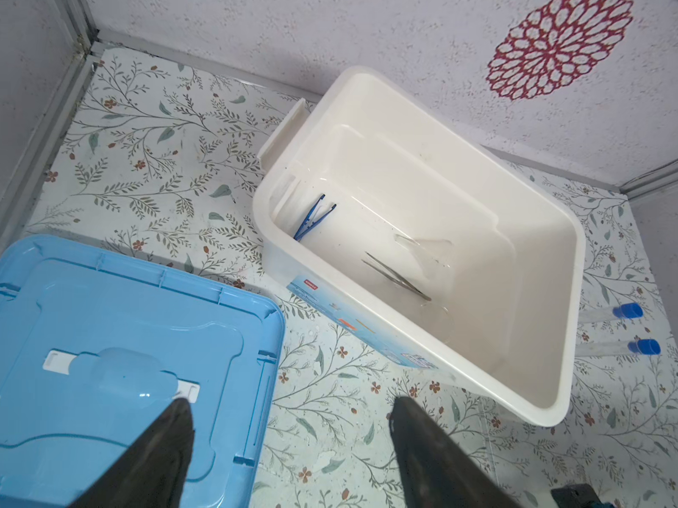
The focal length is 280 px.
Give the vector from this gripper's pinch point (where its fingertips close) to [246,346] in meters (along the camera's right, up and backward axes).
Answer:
(-0.103, -0.059, -0.254)

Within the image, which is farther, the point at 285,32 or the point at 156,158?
the point at 285,32

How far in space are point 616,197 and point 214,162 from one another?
0.88 meters

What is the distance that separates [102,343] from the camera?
0.29 meters

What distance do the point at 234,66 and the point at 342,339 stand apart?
0.49 metres

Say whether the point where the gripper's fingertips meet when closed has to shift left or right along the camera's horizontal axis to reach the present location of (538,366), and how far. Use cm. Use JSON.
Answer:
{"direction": "right", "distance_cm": 20.5}

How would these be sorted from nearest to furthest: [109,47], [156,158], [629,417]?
[156,158] → [109,47] → [629,417]

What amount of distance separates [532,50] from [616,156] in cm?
38.4

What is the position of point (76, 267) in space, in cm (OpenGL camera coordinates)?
(-31.4, -1.5, -29.7)

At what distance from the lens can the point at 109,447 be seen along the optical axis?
26.6 centimetres

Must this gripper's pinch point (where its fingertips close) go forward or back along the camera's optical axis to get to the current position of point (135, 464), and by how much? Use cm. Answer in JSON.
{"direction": "back", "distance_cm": 3.3}

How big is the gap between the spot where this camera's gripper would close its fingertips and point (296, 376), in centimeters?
29.4

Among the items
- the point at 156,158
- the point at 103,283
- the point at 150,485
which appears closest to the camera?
the point at 150,485

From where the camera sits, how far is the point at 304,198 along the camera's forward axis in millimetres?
442

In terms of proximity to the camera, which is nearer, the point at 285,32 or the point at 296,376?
the point at 296,376

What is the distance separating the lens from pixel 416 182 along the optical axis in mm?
413

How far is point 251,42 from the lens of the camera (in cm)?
46.3

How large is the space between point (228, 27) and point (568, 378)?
0.61 meters

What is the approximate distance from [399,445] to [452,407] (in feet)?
1.31

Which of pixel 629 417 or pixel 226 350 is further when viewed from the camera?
pixel 629 417

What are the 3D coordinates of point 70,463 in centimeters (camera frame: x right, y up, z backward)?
(-27.0, -20.0, -25.1)

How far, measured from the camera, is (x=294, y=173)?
29.2 cm

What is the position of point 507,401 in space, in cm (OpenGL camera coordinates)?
(13.8, -11.5, -26.3)

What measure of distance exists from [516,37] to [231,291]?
1.842ft

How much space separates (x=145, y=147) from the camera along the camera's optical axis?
0.38 metres

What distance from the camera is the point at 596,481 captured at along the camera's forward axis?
19.30 inches

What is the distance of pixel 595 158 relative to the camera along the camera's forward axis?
735 mm
